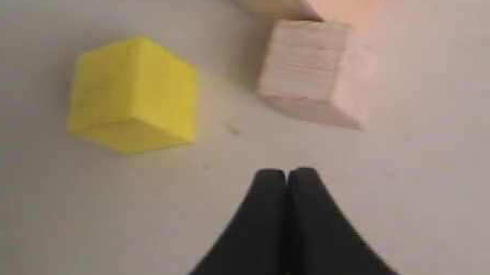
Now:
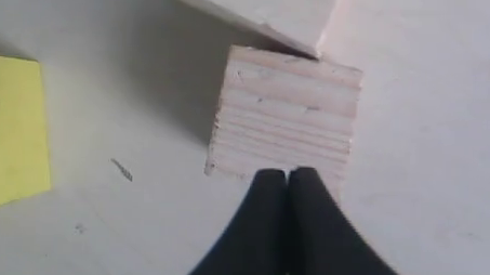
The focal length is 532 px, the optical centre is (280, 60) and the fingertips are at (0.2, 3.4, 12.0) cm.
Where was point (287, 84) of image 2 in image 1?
[305, 36]
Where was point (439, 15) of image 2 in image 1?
[438, 16]
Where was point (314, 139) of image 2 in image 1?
[319, 66]
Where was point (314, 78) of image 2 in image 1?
[321, 31]
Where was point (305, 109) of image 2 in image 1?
[316, 49]
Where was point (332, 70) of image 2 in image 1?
[332, 26]
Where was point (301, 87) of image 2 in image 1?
[313, 36]
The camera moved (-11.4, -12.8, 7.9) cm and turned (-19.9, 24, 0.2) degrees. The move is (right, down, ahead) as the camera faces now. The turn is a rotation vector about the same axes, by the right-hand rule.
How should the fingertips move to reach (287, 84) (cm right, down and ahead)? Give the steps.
Same point in image 1: (305, 36)
Lens distortion: small
With the camera's turn undone = (305, 36) rotated by (19.9, -24, -0.2) degrees = (61, -173)
Disparity in y = -173 - 84 = -257 px
Pixels from centre = -173 - 60 = -233 px
Depth = (focal length * move down - pixels from centre * move ahead) / disparity = (532 * (-12.8) - (-233) * 7.9) / (-257) = (-6809.6 - (-1840.7)) / (-257) = -4968.9 / (-257) = 19.3 cm
Right of the camera = (x - centre x) * depth / focal length = (287 - 280) * 19.3 / 532 = 0.3 cm
Down from the camera = (y - centre y) * depth / focal length = (84 - 60) * 19.3 / 532 = 0.9 cm
From the fingertips = (right, down, depth) - fingertips = (0.3, 0.9, 19.3) - (0.2, 3.4, 12.0) = (0.1, -2.5, 7.3) cm
Is that point where the fingertips would close? no
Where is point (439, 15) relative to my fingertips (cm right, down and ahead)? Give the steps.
Same point in image 1: (438, 16)
Lens distortion: small
With the camera's turn undone = (438, 16) rotated by (19.9, -24, -0.2) degrees = (211, -182)
Disparity in x = 211 - 439 = -228 px
Pixels from centre = 211 - 280 = -69 px
Depth = (focal length * move right - pixels from centre * move ahead) / disparity = (532 * (-11.4) - (-69) * 7.9) / (-228) = (-6064.8 - (-545.1)) / (-228) = -5519.7 / (-228) = 24.2 cm
Right of the camera = (x - centre x) * depth / focal length = (439 - 280) * 24.2 / 532 = 7.2 cm
Down from the camera = (y - centre y) * depth / focal length = (15 - 60) * 24.2 / 532 = -2.0 cm
From the fingertips = (right, down, depth) - fingertips = (7.2, -2.0, 24.2) - (0.2, 3.4, 12.0) = (7.0, -5.4, 12.2) cm
Is that point where the fingertips would close? no
